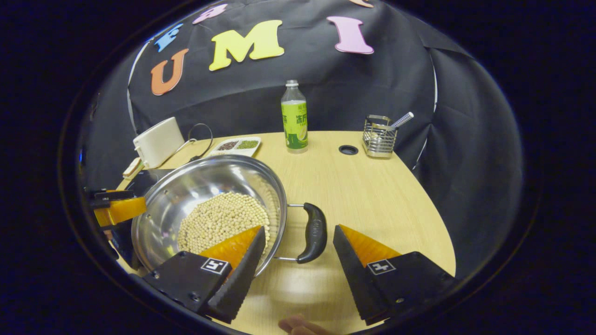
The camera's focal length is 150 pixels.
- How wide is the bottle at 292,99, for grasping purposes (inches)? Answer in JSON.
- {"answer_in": 2.3}
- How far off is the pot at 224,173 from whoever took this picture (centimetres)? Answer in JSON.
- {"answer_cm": 26.9}
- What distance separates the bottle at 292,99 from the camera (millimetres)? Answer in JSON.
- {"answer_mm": 318}
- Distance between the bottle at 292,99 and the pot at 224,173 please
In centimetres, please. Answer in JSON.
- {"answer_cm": 24.4}
